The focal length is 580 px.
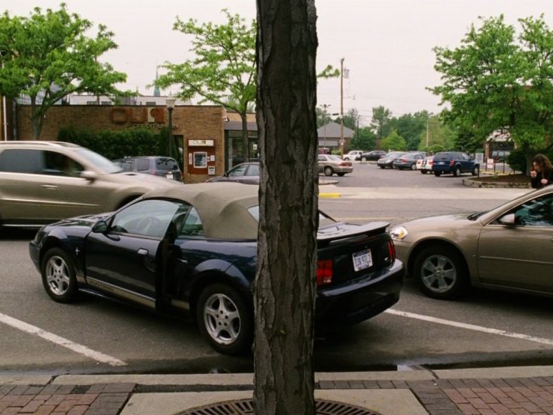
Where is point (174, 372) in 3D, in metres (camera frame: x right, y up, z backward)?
(-0.84, -1.36, -4.85)

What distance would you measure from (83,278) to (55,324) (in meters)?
0.58

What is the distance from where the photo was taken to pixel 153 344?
18.2 feet

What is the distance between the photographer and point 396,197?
22824mm

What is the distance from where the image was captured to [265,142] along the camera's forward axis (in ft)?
8.98

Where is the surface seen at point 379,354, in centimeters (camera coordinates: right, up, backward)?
(93, -133, -522)

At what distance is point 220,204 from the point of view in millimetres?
5568

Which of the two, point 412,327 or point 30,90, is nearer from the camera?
point 412,327

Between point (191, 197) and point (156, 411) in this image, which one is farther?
point (191, 197)

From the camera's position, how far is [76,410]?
151 inches

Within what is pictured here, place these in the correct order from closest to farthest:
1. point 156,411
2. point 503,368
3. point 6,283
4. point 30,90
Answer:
point 156,411 < point 503,368 < point 6,283 < point 30,90

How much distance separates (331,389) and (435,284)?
325 cm

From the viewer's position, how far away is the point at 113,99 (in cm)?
3264

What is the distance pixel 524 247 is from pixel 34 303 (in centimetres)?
553

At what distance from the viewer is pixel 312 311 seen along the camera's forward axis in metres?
2.89

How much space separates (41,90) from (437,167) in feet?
85.6

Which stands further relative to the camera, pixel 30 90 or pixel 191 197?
pixel 30 90

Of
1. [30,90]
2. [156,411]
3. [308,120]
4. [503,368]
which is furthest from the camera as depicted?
[30,90]

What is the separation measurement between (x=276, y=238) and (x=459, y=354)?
313 cm

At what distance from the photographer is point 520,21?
98.1ft

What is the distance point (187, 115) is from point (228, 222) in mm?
28502

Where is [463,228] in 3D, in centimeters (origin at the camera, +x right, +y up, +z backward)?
(217, -25, -665)

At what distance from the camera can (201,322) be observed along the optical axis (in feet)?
17.1
